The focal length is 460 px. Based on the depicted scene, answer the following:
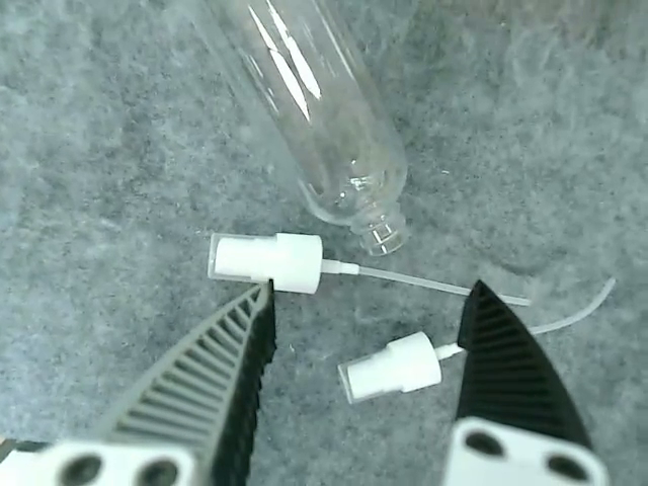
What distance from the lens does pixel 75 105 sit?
165mm

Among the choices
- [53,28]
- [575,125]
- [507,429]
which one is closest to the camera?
[507,429]

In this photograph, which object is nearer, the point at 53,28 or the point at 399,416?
the point at 53,28

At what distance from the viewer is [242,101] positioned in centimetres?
17.8

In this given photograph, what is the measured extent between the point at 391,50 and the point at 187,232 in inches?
4.36

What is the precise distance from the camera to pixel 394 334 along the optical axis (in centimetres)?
21.1

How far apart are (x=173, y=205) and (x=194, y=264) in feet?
0.08

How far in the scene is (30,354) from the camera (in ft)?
0.58

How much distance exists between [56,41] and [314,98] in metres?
0.09

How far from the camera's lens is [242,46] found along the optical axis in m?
0.17

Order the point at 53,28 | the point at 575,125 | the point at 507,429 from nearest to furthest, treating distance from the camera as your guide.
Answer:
the point at 507,429
the point at 53,28
the point at 575,125

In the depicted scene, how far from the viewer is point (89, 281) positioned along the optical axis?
0.18 m

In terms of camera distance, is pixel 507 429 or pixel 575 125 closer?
pixel 507 429

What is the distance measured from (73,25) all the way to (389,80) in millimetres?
119

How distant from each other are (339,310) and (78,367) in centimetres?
10.7

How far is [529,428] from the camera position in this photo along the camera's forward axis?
0.08 meters

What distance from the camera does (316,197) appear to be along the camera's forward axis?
191 mm

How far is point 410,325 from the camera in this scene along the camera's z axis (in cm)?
21.2

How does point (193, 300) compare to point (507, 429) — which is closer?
point (507, 429)

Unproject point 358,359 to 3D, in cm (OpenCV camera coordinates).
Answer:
(1.6, 5.2, 20.8)

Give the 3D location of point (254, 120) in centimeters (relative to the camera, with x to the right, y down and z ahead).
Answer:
(-2.7, -4.9, 18.0)

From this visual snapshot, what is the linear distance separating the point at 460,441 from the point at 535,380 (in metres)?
0.03

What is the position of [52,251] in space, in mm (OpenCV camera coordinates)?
(-101, 2, 171)
